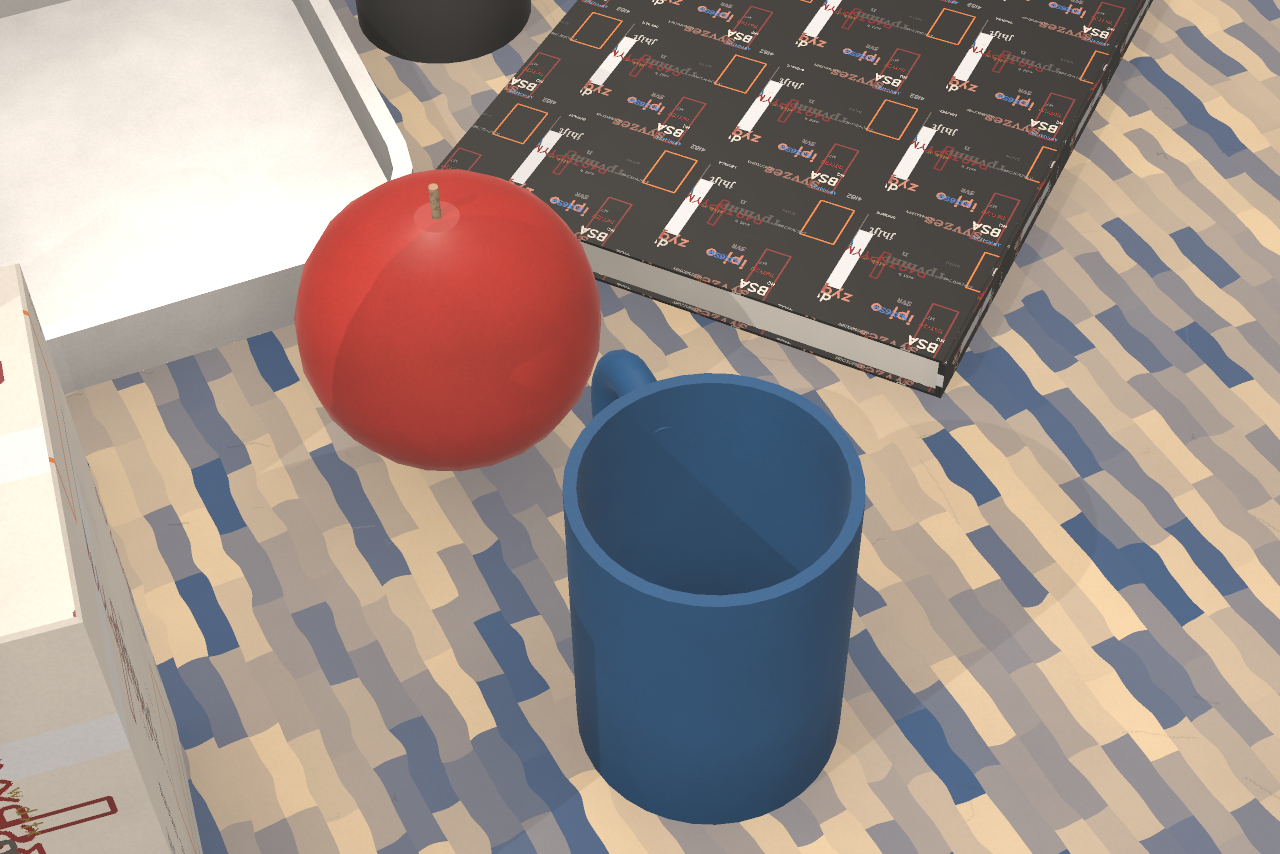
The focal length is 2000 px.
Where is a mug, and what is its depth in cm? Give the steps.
Location: (709, 524)
Endpoints: (676, 820), (727, 374)
Size in pixels = √((727 − 676)² + (820 − 374)²) = 449 px
True size ≈ 10.9 cm
Depth = focal length × true size ÷ size in pixels = 2000 × 10.9 ÷ 449 = 48.6 cm
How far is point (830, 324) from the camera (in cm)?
56.8
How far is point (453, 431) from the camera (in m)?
0.51
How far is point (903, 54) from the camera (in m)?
0.65
